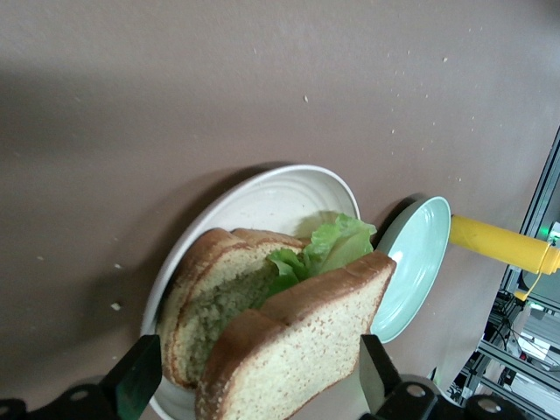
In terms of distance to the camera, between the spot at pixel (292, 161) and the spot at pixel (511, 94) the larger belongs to the spot at pixel (511, 94).
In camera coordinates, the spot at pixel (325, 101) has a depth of 25.2cm.
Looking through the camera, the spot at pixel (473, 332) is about 119.0cm away.
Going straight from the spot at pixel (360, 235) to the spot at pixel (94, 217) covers 16.5cm.
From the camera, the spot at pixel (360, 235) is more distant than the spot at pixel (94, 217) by 7.6cm.
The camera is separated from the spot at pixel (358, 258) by 22.2cm.
